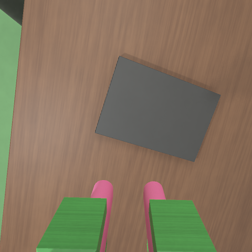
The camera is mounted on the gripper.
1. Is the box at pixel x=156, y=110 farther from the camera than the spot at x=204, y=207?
no
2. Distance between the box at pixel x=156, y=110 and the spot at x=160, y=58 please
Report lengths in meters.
Looks like 0.10 m.
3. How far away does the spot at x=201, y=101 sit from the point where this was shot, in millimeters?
365 mm, roughly.
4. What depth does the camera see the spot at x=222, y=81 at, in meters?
The camera is 0.38 m from the spot at x=222, y=81.
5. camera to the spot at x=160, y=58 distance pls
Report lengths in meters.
Estimated at 0.36 m.
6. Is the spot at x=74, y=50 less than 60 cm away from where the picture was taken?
yes
